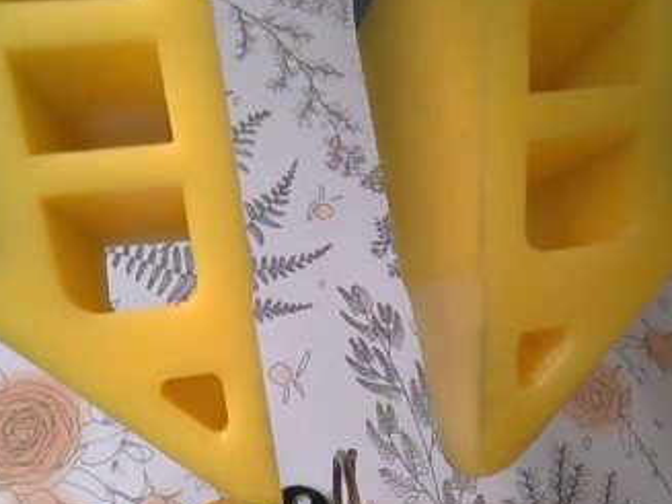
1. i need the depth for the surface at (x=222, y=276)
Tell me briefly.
The distance between the lens and the surface at (x=222, y=276) is 66 millimetres.
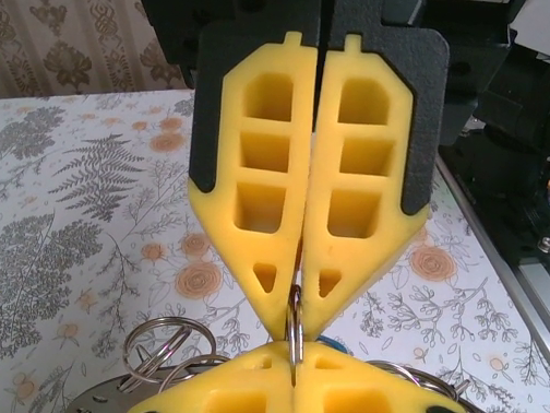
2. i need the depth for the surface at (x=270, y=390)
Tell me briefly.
The distance between the lens and the surface at (x=270, y=390) is 69 millimetres.
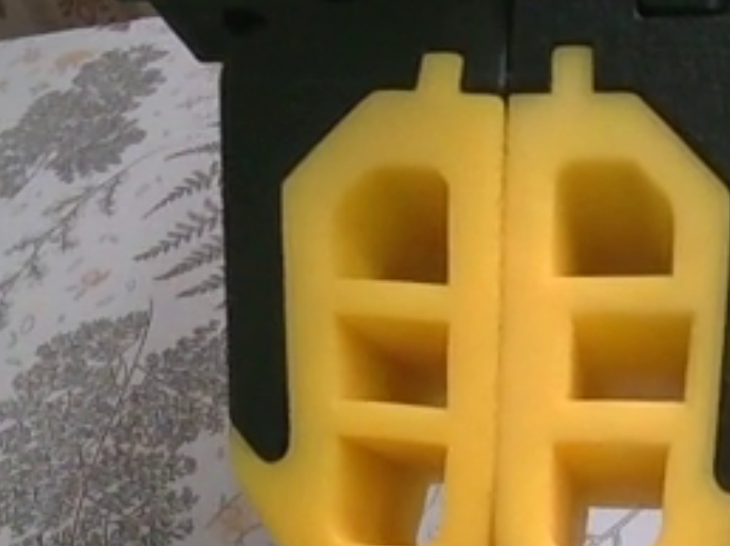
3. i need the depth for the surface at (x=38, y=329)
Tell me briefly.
The distance between the lens and the surface at (x=38, y=329) is 469 millimetres.
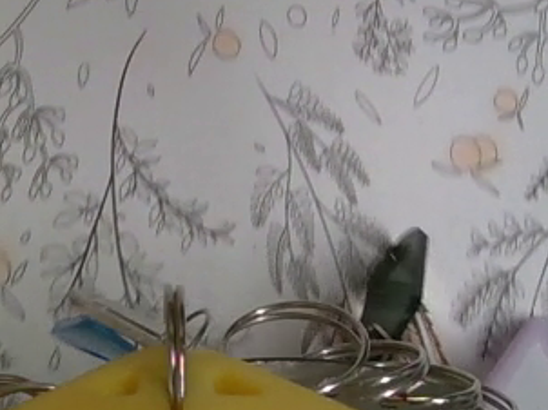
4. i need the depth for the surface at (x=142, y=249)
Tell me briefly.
The distance between the lens and the surface at (x=142, y=249) is 187 millimetres.
